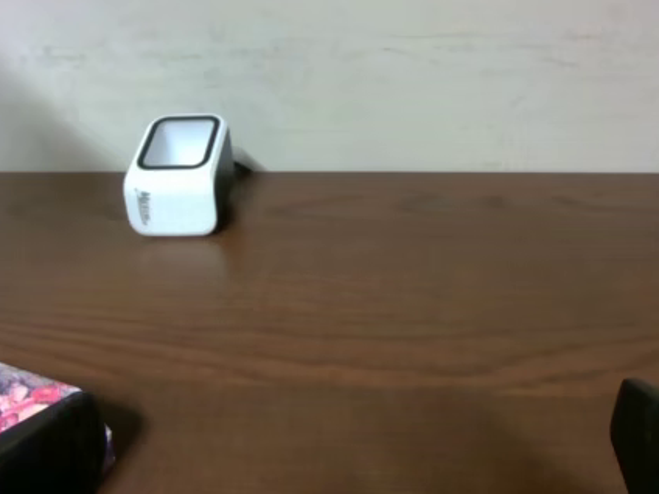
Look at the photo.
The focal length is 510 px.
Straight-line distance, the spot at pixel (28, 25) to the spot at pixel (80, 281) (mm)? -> 331 millimeters
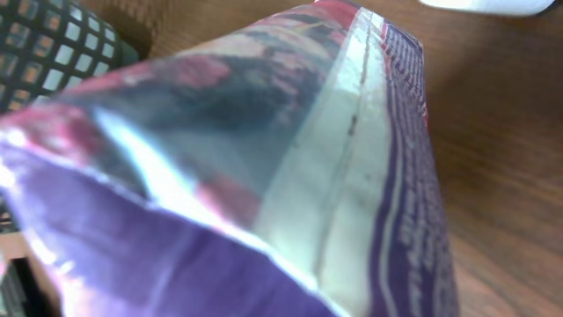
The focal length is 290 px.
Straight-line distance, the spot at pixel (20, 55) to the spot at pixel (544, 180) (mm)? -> 490 millimeters
